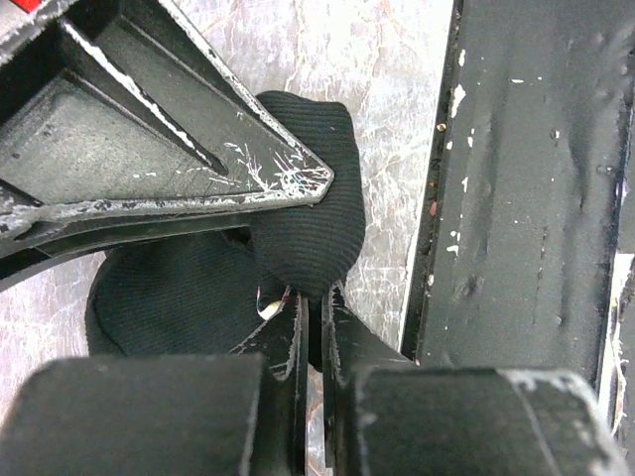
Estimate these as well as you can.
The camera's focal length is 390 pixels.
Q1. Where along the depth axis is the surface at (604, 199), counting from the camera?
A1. 13.4 cm

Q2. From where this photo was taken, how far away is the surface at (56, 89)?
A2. 9.1 cm

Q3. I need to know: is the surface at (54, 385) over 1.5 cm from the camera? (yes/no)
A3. yes

